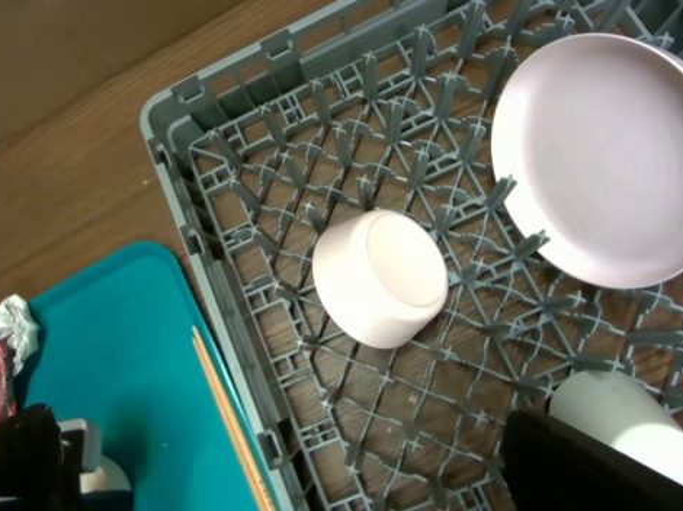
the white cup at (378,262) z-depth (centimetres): 36.3
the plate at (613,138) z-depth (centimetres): 32.8
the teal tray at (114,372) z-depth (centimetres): 52.1
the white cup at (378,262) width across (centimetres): 10.8
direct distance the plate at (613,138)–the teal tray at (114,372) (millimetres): 507
